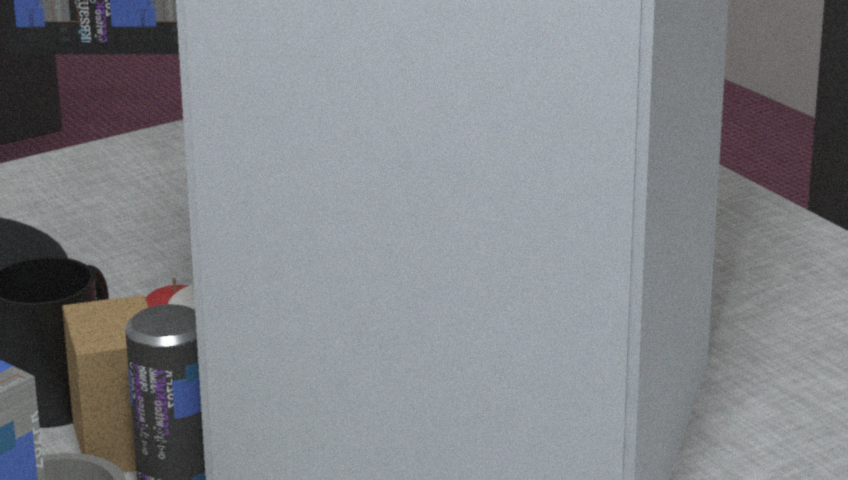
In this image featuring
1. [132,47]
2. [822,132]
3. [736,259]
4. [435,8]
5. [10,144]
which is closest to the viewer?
[435,8]

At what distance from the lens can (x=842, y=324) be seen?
1631 mm

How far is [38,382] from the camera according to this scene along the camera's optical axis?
1485mm

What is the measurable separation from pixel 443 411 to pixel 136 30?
0.689 metres

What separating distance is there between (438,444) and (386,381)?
5.1cm

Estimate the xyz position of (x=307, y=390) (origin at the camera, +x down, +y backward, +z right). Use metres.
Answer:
(0.093, -1.307, -0.072)

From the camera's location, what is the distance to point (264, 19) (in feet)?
3.955

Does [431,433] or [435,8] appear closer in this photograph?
[435,8]

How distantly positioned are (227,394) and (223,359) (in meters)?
0.025

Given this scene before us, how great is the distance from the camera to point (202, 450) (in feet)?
4.542

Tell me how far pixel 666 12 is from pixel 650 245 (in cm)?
13.8

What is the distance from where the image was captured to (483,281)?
1239 mm

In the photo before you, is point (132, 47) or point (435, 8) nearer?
point (435, 8)

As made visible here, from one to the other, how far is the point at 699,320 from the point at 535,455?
0.861 ft

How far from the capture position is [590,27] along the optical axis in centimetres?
115.3

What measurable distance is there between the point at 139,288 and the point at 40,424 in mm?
220

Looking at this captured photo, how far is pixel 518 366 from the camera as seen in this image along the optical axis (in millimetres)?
1257

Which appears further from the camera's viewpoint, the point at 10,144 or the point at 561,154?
the point at 10,144

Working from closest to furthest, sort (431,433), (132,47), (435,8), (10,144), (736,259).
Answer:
(435,8), (431,433), (736,259), (132,47), (10,144)

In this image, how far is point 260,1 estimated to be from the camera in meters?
1.201

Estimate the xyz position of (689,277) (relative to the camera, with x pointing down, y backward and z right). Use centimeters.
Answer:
(2.5, -141.6, 17.8)

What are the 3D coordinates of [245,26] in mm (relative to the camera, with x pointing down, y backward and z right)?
(-122, -1211, -102)

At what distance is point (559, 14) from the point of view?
115.4cm
